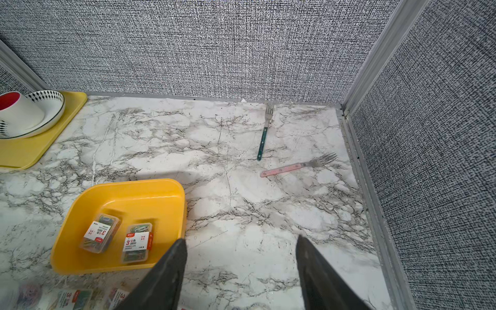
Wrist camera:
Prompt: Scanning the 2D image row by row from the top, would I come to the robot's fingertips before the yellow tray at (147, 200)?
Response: no

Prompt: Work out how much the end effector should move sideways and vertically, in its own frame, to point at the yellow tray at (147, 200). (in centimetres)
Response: 24.3 cm left and 21.7 cm down

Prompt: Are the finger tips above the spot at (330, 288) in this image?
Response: yes

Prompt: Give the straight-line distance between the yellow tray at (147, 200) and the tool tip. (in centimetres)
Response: around 42.8 cm

